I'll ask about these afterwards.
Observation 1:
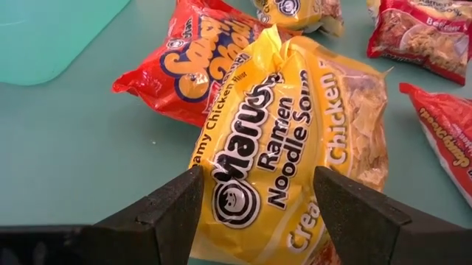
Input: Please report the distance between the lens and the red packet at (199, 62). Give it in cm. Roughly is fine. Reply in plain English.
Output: The camera is 15 cm from the red packet at (199, 62).
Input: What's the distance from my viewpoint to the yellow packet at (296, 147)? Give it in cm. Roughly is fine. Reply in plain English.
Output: Looks like 11 cm.
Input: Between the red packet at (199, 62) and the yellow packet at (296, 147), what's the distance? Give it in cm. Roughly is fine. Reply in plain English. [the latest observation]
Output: 8 cm
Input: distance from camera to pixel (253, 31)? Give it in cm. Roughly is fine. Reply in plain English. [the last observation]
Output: Its depth is about 18 cm.
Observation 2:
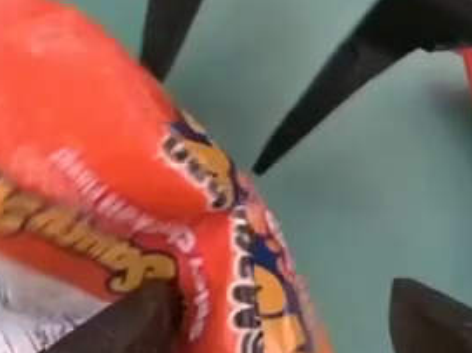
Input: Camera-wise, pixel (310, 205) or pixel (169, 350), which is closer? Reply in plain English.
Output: Pixel (169, 350) is nearer the lens.
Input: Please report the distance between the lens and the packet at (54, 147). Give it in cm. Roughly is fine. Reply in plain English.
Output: I'd estimate 10 cm.
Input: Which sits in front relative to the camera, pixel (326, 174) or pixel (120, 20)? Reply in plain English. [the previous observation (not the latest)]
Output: I'd say pixel (326, 174).
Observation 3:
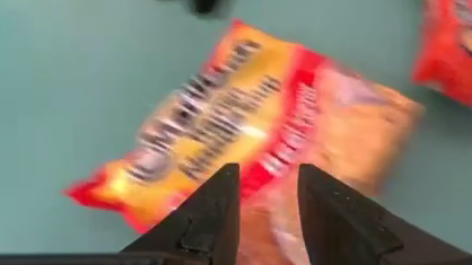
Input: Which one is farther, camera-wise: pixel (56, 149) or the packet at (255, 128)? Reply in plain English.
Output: The more distant is pixel (56, 149).
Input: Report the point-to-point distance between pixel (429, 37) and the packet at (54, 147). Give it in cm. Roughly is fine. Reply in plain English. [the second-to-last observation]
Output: 11 cm
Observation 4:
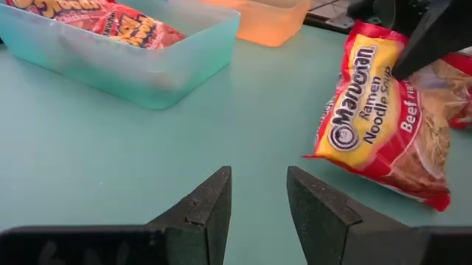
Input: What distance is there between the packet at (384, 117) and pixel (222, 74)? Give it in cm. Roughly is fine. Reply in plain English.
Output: 21 cm or so.
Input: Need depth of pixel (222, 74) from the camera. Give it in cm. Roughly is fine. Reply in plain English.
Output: 32 cm.
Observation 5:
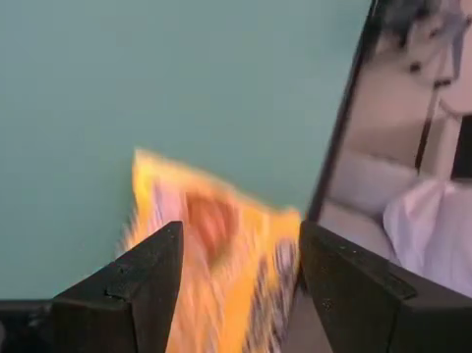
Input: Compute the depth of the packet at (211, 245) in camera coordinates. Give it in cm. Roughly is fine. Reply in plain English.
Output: Around 17 cm.
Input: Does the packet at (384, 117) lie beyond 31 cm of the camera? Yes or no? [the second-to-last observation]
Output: no
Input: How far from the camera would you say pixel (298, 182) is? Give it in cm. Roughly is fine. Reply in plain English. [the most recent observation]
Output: About 25 cm from the camera.
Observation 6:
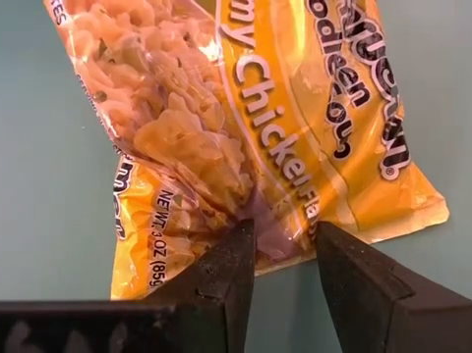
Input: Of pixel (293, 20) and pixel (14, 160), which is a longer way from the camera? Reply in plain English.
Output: It's pixel (14, 160).
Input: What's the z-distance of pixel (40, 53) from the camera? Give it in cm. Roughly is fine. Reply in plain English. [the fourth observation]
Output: Pixel (40, 53) sits about 27 cm away.
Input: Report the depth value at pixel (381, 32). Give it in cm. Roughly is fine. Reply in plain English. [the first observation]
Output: Maybe 28 cm.
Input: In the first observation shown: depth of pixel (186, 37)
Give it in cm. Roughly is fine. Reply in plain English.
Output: It's 16 cm away.
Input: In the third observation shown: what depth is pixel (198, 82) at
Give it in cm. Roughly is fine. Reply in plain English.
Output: Somewhere near 17 cm.
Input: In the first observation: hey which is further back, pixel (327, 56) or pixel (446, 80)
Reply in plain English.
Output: Pixel (446, 80) sits farther back.
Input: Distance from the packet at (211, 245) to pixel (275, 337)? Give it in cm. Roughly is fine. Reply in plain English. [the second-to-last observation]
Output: My estimate is 8 cm.
